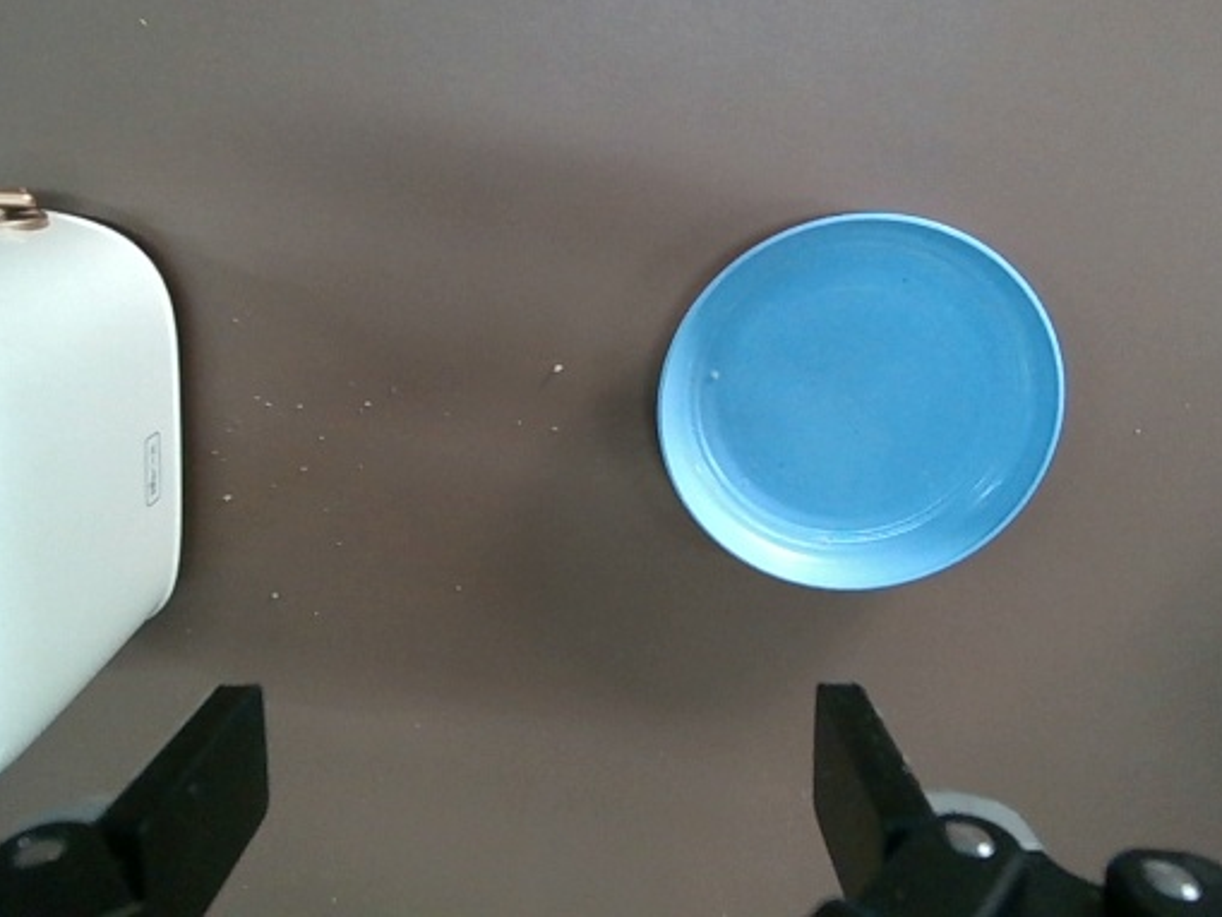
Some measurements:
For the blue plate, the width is 19.6 cm.
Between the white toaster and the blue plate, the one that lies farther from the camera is the blue plate.
